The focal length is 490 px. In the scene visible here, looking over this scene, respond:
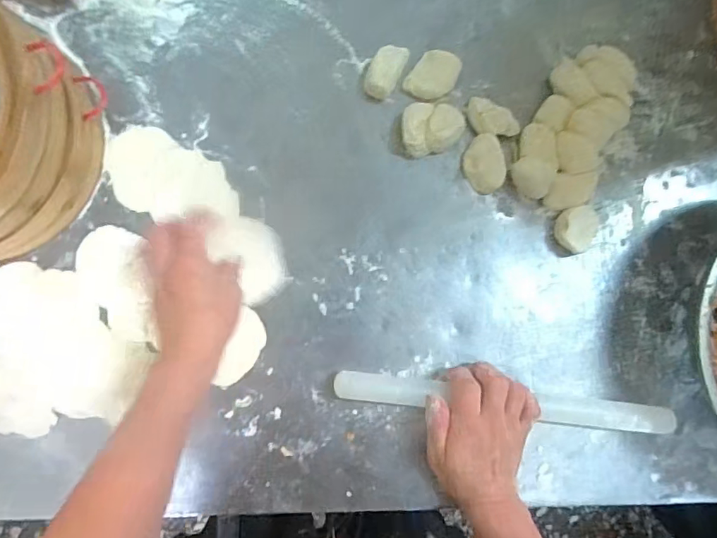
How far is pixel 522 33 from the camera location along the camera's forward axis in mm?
489

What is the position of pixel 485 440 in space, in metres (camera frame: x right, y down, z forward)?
(0.111, 0.150, 0.434)

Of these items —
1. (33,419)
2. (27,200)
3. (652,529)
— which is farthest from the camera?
(652,529)

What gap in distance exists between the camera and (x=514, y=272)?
19.38 inches

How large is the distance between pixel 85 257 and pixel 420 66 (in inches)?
14.45

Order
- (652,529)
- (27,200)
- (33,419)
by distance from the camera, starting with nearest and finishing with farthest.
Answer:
(27,200)
(33,419)
(652,529)

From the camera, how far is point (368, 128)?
479 millimetres

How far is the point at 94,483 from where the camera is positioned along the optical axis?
1.006ft

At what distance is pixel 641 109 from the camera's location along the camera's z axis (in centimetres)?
50.1

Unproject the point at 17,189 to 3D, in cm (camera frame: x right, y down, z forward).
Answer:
(-25.5, -5.9, 36.2)

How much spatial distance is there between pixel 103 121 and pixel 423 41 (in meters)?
0.319

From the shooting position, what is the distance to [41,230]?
43.3 centimetres

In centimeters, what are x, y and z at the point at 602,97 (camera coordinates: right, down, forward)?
(22.5, -15.9, 46.1)

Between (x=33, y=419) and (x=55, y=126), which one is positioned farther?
(x=33, y=419)

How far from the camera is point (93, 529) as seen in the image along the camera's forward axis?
0.963 feet

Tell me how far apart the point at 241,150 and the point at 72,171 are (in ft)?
0.484

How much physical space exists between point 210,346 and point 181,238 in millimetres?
95

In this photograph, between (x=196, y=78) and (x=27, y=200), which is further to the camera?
(x=196, y=78)

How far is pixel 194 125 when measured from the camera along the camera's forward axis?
1.549 feet

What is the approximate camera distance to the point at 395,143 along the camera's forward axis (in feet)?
1.572

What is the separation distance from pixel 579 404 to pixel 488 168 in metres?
0.242

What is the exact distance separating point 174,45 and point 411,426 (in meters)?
0.433
